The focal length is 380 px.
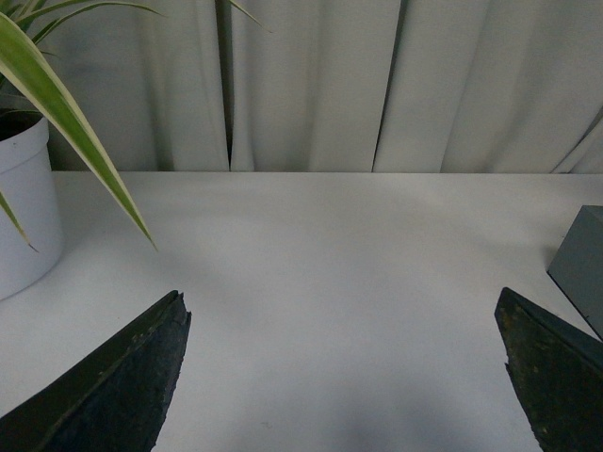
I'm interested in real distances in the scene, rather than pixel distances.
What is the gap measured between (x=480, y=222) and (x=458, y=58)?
0.200m

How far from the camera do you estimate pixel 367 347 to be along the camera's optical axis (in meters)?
0.300

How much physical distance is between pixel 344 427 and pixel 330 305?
110 mm

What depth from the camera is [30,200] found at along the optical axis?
305mm

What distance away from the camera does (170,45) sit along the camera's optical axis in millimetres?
431

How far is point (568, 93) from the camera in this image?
1.612 ft

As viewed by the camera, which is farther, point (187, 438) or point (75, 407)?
point (187, 438)

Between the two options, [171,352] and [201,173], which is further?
[201,173]

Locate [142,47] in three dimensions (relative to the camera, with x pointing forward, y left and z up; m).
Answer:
(0.435, 0.185, 0.215)

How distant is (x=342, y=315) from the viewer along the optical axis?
326 millimetres

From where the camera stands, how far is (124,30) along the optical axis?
420mm

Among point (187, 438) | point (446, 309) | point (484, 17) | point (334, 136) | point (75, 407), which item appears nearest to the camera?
point (75, 407)

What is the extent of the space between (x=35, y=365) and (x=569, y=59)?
644 millimetres

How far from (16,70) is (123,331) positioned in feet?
0.685

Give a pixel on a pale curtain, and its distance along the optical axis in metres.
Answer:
(378, 85), 0.468 metres

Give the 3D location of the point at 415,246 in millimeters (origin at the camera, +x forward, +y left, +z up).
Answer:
(417, -126, -16)

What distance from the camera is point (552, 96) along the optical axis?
0.495 m

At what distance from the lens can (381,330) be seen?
31.5cm

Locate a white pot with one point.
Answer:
(24, 217)
